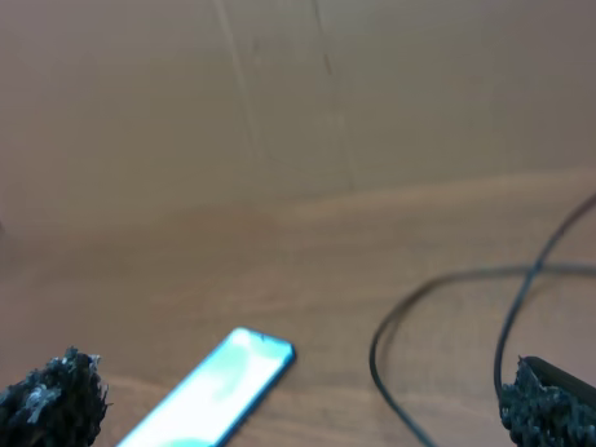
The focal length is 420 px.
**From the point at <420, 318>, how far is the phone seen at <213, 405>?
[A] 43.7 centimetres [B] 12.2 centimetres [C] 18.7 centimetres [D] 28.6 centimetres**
[C] 18.7 centimetres

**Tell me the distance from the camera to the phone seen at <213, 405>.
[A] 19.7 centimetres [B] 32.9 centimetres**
[B] 32.9 centimetres

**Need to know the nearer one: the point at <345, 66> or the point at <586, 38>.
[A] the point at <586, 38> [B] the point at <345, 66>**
[A] the point at <586, 38>

